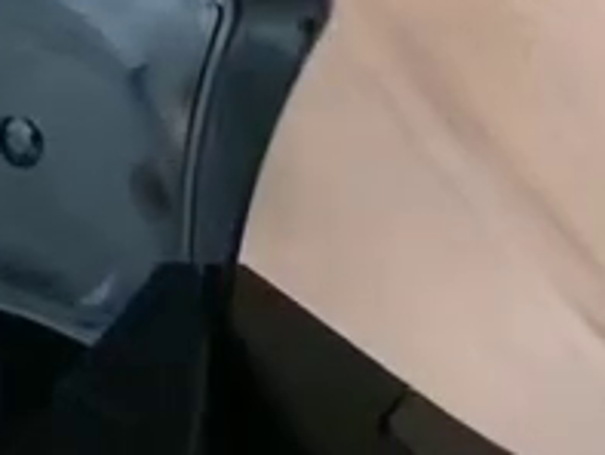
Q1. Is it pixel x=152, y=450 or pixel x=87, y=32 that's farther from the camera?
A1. Pixel x=87, y=32.

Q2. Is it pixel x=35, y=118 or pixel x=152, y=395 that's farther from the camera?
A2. Pixel x=35, y=118.

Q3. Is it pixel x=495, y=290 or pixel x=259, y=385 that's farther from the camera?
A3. Pixel x=495, y=290.

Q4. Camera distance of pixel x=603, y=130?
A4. 114 mm.

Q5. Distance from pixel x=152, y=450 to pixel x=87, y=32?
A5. 66 mm.

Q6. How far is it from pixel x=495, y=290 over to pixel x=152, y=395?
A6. 61 mm.

